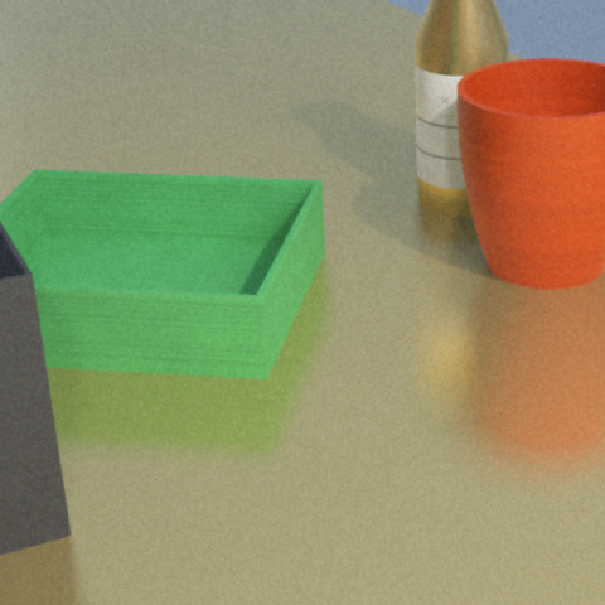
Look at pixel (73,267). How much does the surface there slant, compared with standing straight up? 90°
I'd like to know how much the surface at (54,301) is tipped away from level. 90°
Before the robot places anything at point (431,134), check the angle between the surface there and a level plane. 90°
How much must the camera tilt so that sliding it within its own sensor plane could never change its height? 63°
